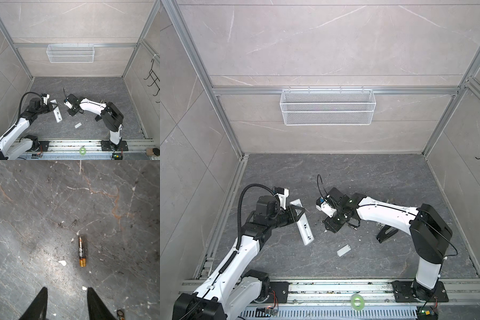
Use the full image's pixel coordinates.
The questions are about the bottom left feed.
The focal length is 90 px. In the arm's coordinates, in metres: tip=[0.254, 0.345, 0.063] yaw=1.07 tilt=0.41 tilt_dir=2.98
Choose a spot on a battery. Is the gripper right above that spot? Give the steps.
Battery: at (82, 250)
Spot straight below the gripper: (71, 270)
Gap right in the picture: about 0.017 m
Gap up in the picture: about 0.033 m
Picture right, in the arm's axes = (cos(yaw), sin(yaw)) = (cos(1.07), sin(1.07)) = (0.480, 0.877)
Picture up, in the arm's axes = (-sin(yaw), cos(yaw)) = (-0.877, 0.480)
Move = gap right * picture right + gap up * picture up = 0.017 * (0.480, 0.877) + 0.033 * (-0.877, 0.480) = (-0.021, 0.031) m
Target = tip + move = (0.254, 0.345) + (-0.021, 0.031) = (0.233, 0.376) m
Length of the move = sqrt((-0.021)^2 + 0.031^2) = 0.037 m
Lined up (within 0.02 m)? 0.037 >= 0.02, so no
